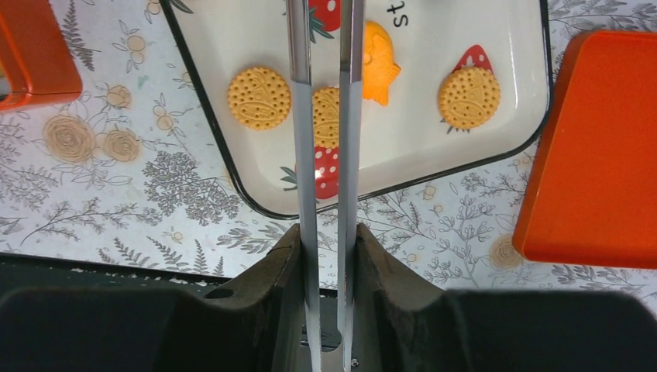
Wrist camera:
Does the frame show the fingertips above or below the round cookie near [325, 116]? below
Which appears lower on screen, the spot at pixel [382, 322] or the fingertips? the spot at pixel [382, 322]
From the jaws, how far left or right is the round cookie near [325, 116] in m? 0.004 left
